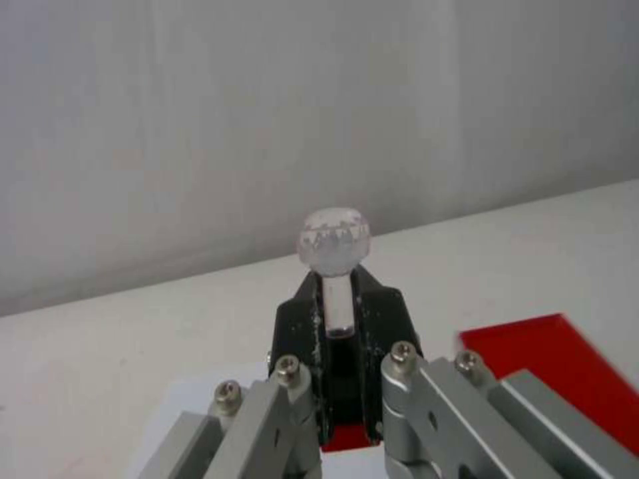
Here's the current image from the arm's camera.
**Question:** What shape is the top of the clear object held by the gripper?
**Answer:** Rounded, like a knob

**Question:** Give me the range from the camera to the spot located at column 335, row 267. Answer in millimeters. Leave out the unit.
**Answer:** 115

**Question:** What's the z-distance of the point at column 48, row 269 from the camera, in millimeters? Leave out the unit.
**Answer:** 535

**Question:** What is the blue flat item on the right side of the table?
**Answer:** The flat item on the right side of the table is red, not blue.

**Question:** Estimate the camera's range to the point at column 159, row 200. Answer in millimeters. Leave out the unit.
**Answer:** 501

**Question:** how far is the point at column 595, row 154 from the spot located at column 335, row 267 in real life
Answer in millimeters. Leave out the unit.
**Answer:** 542

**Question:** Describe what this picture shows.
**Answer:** A robot gripper with black fingertips holds a small clear object with a rounded top above a pale table with white and red items on it, in front of a plain light wall.

